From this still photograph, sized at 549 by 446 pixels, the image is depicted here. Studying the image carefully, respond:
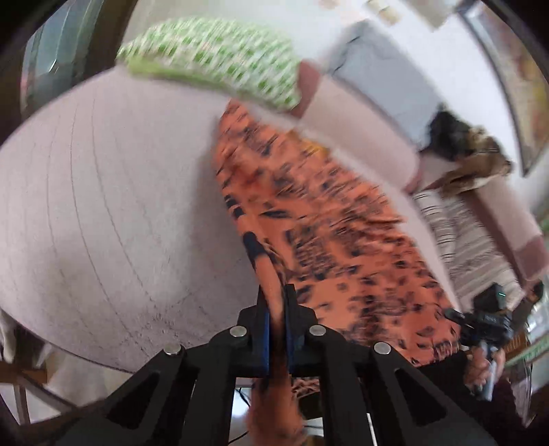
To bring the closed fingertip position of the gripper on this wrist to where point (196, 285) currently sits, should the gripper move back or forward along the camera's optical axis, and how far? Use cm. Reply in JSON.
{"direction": "forward", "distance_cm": 7.0}

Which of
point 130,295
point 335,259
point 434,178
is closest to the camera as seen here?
point 130,295

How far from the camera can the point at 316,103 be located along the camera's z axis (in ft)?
2.125

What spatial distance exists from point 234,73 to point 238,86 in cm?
4.3

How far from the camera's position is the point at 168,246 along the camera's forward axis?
0.204 meters

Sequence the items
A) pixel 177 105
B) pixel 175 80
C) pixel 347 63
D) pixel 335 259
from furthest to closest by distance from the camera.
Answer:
pixel 347 63 → pixel 175 80 → pixel 177 105 → pixel 335 259

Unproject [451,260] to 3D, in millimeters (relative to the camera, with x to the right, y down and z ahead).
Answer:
(790, 114, 683)

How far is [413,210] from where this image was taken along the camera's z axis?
2.832ft

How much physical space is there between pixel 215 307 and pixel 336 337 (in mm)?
159

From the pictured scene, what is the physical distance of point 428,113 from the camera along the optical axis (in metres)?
0.732

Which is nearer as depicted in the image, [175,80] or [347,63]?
[175,80]

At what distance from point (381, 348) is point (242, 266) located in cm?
19.3

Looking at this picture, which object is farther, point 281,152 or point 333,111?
point 333,111

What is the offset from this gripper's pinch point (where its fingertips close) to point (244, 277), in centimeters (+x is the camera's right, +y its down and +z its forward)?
(-3.3, 1.4, 10.2)

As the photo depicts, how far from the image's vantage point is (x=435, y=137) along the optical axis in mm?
824

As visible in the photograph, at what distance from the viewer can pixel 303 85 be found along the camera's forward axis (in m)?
0.621

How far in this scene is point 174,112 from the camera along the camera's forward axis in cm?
35.2

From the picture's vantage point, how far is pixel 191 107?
15.52 inches

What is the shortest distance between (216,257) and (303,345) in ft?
0.572

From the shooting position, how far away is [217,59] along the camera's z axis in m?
0.385

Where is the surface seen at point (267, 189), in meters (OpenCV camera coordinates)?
(-0.009, -0.068, 0.310)

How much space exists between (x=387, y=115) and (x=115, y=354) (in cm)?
114.2

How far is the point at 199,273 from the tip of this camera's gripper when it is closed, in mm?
110

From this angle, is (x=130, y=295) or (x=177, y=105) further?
(x=177, y=105)

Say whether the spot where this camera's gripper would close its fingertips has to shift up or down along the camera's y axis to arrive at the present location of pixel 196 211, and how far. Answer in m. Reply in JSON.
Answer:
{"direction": "up", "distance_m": 0.063}

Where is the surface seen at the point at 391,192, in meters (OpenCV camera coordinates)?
(0.519, -0.185, 0.807)

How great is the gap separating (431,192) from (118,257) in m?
1.254
